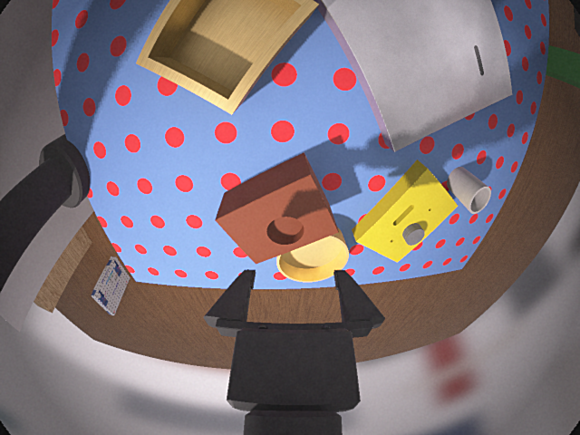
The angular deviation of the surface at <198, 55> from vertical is 90 degrees.
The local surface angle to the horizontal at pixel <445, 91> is 0 degrees.
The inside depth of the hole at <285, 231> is 10 mm.
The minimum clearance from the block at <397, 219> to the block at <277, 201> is 46 mm.
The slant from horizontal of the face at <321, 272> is 88 degrees.
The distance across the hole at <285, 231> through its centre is 32 mm.
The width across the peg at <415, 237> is 25 mm.
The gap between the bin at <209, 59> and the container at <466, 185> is 219 mm.
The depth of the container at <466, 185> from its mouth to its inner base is 41 mm.
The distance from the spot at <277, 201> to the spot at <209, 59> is 125 mm.
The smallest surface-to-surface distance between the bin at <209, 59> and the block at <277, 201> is 64 mm.
